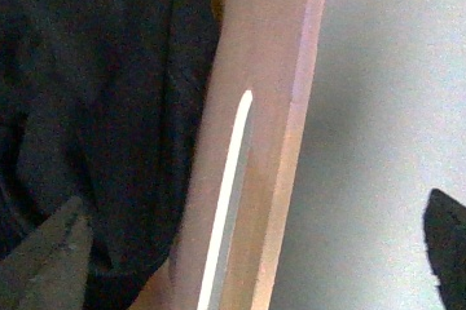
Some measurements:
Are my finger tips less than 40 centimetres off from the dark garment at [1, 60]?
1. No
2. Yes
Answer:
2
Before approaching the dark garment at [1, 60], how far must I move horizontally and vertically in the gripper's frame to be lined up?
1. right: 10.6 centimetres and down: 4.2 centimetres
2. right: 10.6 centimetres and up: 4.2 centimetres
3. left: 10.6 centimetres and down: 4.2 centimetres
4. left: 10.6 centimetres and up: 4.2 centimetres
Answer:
3
